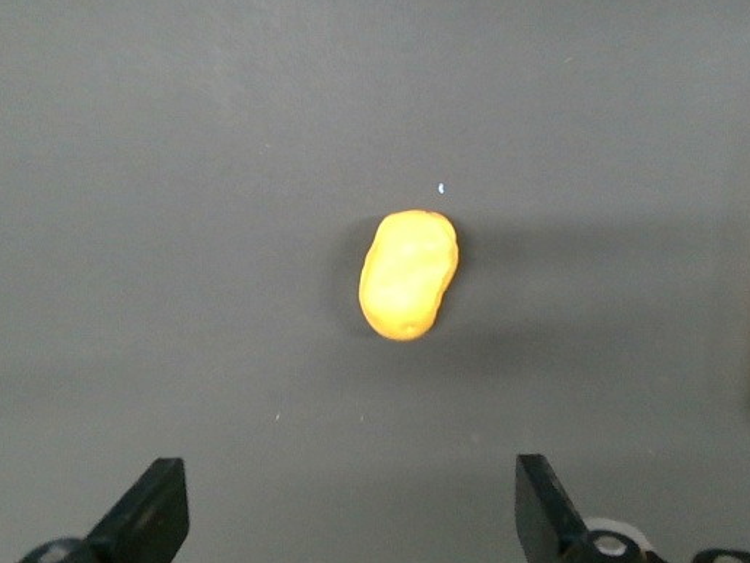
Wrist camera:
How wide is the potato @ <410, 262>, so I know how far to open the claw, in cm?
5.7 cm.
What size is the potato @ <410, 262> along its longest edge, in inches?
3.5 in.
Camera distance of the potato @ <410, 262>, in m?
0.364 m.
